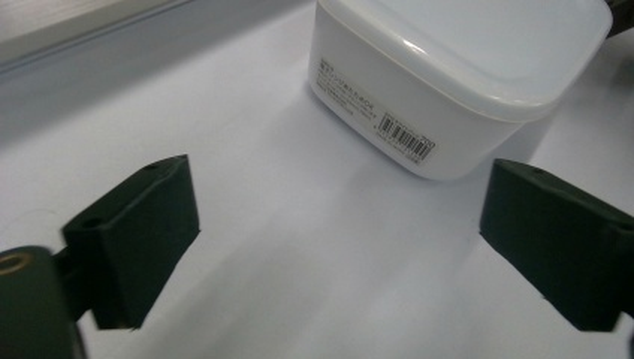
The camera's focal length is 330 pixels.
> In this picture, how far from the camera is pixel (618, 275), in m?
0.061
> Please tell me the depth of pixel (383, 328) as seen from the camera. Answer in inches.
5.0
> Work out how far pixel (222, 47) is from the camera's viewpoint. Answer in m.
0.196
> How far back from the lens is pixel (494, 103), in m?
0.113
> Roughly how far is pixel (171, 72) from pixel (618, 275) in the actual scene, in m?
0.196
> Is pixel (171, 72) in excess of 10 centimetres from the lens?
Yes.
